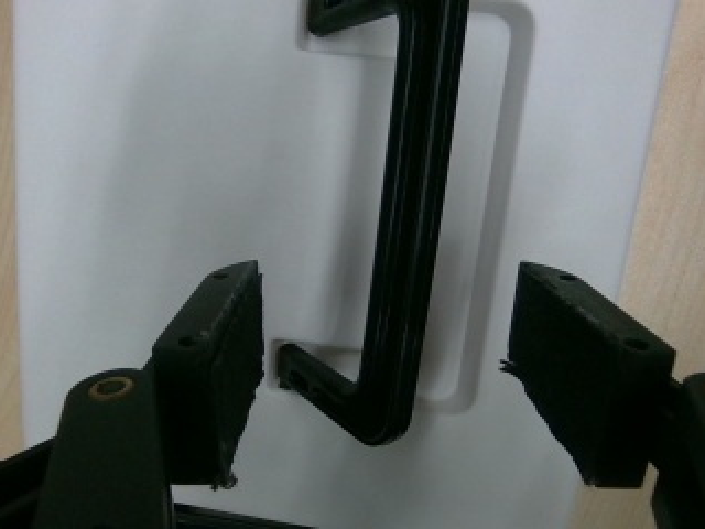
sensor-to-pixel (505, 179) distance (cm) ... 13.3
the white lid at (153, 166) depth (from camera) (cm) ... 13.6
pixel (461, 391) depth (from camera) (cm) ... 14.4
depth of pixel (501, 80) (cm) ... 12.9
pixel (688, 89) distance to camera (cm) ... 14.4
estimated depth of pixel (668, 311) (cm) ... 15.8
